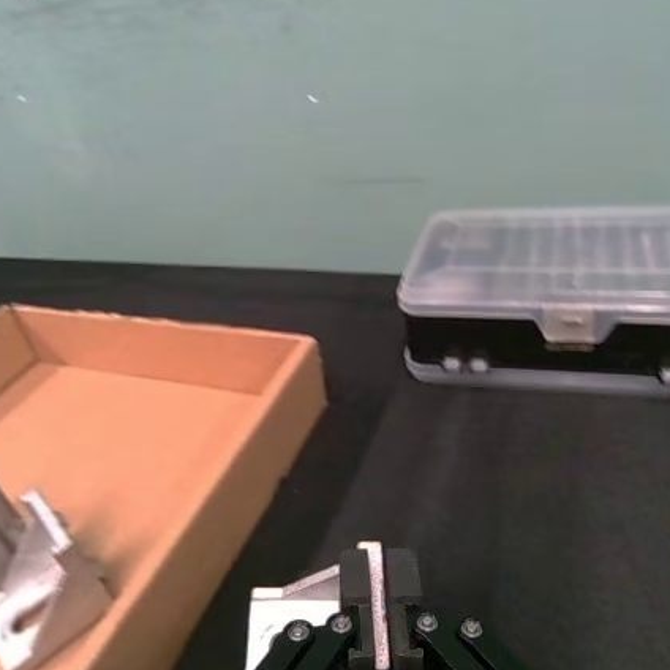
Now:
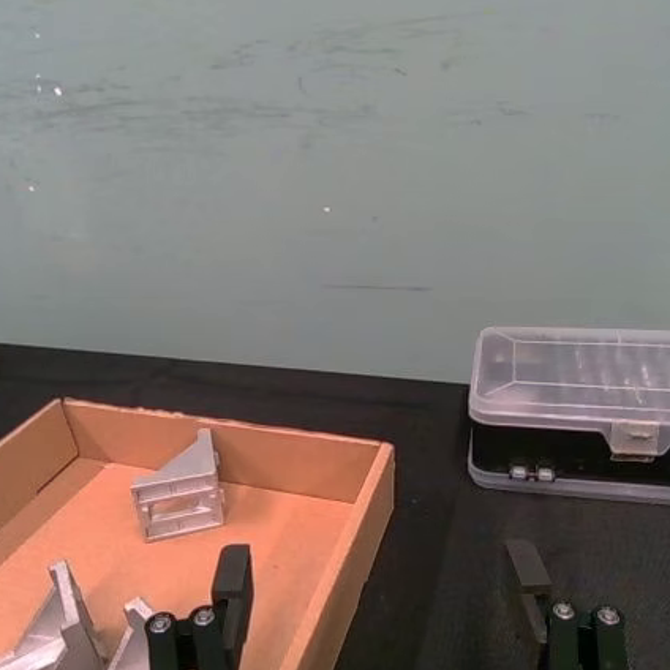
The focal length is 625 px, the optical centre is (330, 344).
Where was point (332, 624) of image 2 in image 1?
[226, 516]
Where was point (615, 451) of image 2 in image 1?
[549, 339]
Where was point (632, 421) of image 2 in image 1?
[566, 305]
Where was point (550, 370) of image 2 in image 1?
[496, 255]
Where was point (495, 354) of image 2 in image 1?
[441, 241]
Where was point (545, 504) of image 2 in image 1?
[481, 398]
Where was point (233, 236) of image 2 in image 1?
[222, 134]
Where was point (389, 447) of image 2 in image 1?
[310, 341]
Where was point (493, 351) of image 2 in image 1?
[440, 238]
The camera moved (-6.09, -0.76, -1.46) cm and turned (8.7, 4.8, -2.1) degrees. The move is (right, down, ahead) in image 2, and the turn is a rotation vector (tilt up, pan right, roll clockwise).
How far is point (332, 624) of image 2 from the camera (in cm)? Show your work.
Same point in image 1: (226, 516)
Lens distortion: small
Without the rotation = (226, 516) rotated by (-8.7, -4.8, 2.1) degrees = (155, 623)
Disparity in x = 155 - 332 = -177 px
Pixels from centre = 155 - 330 = -175 px
Depth = (focal length · move right - pixels from centre · move ahead) / disparity = (625 · (-6.09) - (-175) · (-1.46)) / (-177) = (-3806.25 - 255.5) / (-177) = -4061.75 / (-177) = 22.9 cm
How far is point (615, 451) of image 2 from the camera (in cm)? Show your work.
Same point in image 1: (549, 339)
Lens distortion: small
Without the rotation = (549, 339) rotated by (-8.7, -4.8, 2.1) degrees = (492, 440)
Disparity in x = 492 - 615 = -123 px
Pixels from centre = 492 - 330 = 162 px
Depth = (focal length · move right - pixels from centre · move ahead) / disparity = (625 · (-6.09) - 162 · (-1.46)) / (-123) = (-3806.25 - (-236.52)) / (-123) = -3569.73 / (-123) = 29.0 cm
